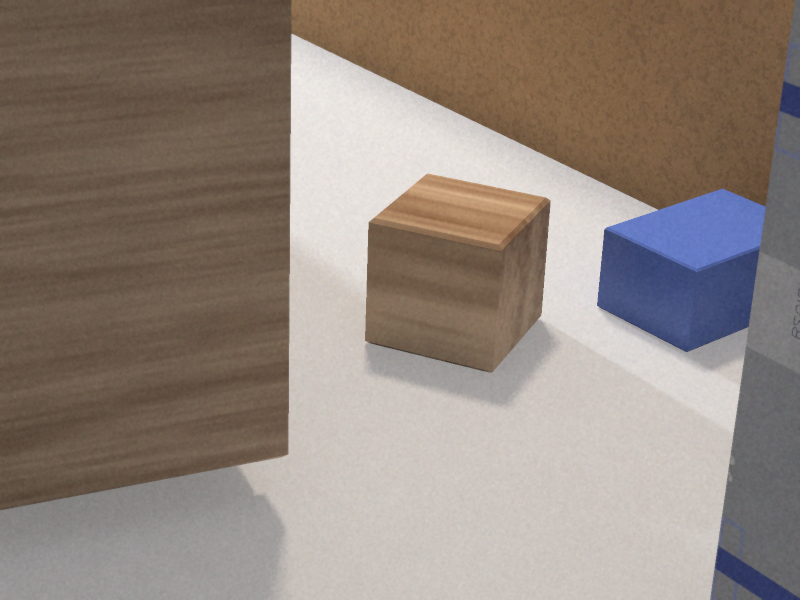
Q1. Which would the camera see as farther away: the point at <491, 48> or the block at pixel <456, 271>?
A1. It would be the point at <491, 48>.

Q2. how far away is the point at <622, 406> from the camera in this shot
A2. 36.4 cm.

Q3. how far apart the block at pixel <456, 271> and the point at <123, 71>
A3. Straight line: 11.3 cm.

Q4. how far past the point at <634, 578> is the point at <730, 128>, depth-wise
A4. 12.3 cm more distance.

